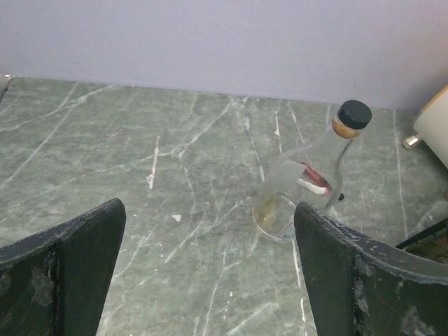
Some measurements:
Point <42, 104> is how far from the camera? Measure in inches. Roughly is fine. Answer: about 21 inches
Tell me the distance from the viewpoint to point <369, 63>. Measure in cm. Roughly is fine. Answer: about 57 centimeters
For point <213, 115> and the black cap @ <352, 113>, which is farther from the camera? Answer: point <213, 115>
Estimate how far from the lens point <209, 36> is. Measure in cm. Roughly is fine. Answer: about 52 centimeters
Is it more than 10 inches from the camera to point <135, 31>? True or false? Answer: true
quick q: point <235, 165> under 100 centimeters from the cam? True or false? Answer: true
